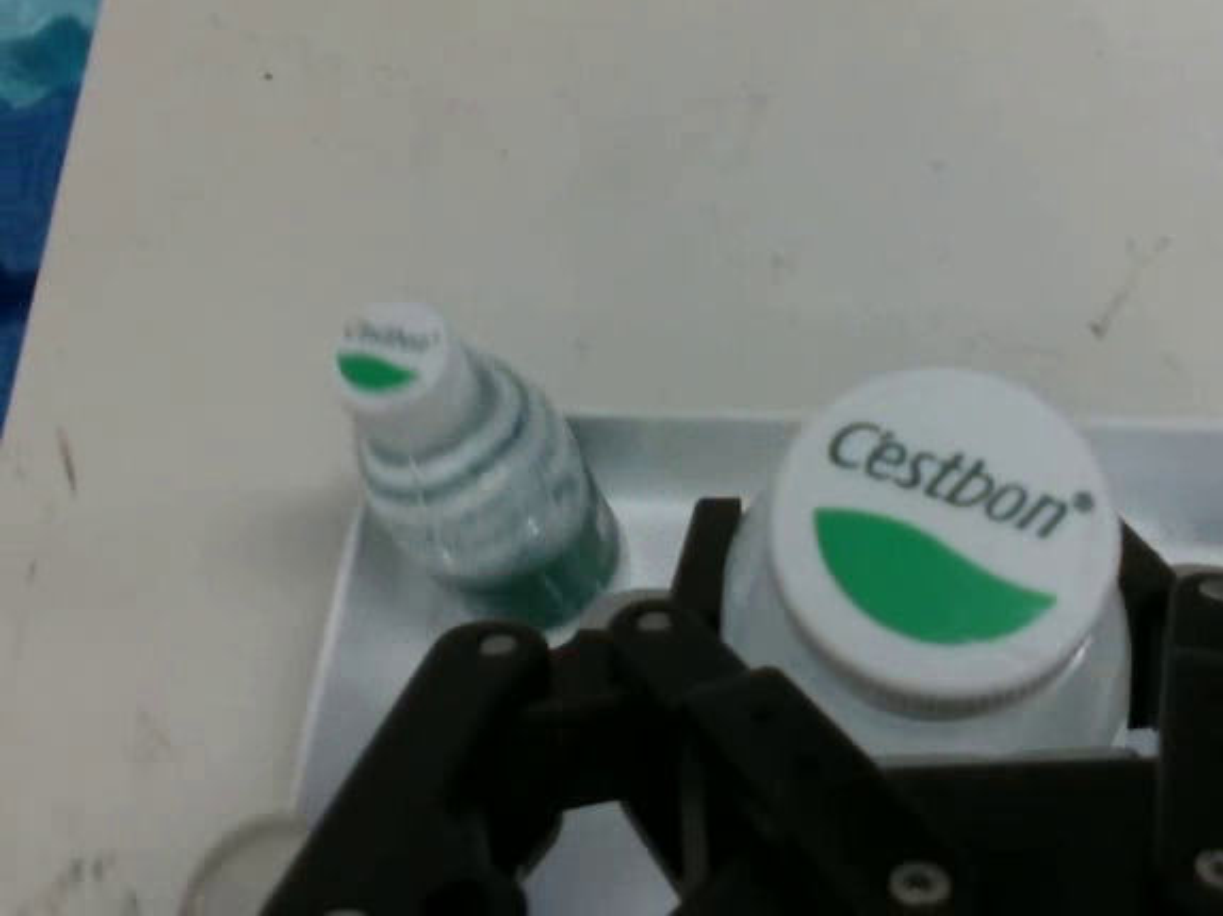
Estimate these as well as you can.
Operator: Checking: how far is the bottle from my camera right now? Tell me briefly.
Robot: Around 33.6 cm.
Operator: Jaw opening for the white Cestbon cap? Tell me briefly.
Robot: Looks like 4.0 cm.
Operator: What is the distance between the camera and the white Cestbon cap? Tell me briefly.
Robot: 14.5 cm, roughly.
